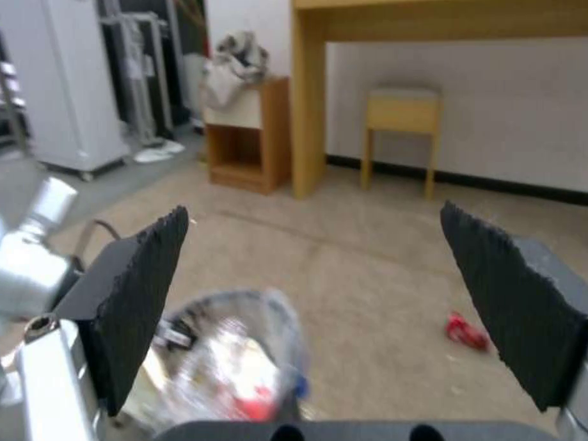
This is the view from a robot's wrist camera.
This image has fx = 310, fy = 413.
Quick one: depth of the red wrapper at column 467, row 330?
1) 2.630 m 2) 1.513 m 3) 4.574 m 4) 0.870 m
4
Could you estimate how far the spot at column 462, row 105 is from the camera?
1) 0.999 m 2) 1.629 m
2
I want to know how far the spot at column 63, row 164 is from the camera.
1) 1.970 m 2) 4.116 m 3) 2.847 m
1
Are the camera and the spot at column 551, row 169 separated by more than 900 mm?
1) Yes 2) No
1
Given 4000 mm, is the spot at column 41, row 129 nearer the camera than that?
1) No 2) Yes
2
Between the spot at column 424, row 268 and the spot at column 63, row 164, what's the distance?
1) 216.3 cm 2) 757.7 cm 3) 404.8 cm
1
